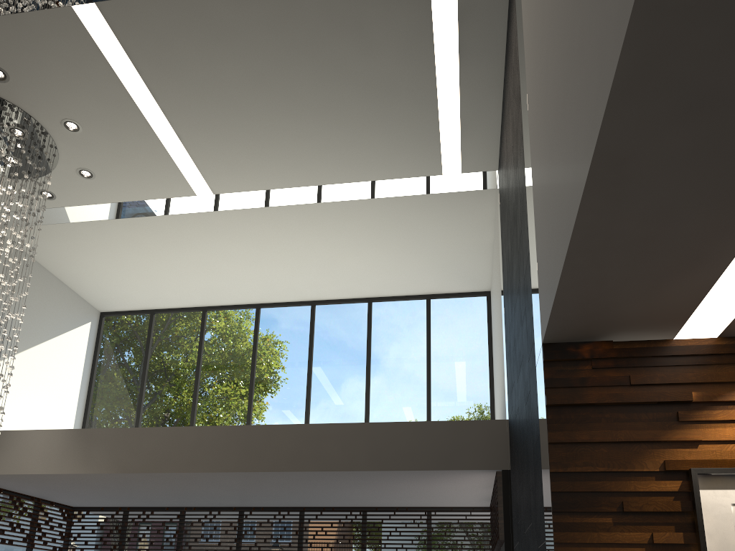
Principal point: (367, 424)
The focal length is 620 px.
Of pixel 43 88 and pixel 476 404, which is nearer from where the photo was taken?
pixel 43 88

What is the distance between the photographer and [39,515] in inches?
325

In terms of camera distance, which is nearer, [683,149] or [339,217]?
[683,149]

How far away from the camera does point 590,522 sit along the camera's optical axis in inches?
111

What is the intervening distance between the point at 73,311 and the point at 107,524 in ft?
10.6

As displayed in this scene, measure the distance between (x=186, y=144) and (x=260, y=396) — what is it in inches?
147

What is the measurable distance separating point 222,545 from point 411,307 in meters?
4.32

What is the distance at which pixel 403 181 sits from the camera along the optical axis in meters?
6.69

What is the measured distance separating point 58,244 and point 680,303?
25.6ft

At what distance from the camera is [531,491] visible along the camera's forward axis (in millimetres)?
3772

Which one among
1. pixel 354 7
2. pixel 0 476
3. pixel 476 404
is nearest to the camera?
pixel 354 7

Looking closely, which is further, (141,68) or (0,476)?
(0,476)

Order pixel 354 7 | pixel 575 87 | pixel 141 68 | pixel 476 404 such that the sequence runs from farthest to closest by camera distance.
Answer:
pixel 476 404, pixel 141 68, pixel 354 7, pixel 575 87

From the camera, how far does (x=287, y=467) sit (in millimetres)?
6234

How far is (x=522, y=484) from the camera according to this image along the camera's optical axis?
4.42m

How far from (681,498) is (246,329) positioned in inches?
299

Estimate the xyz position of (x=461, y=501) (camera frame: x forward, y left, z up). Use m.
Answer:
(7.65, -1.17, -0.95)

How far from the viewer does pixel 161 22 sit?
16.2 feet

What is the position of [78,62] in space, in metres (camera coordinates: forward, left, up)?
(5.31, 2.48, 3.11)

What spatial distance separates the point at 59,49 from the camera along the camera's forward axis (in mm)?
5193

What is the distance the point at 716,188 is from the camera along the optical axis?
76.1 inches

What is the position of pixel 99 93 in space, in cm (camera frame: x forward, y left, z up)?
(563, 244, 301)

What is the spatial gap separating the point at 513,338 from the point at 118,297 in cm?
679
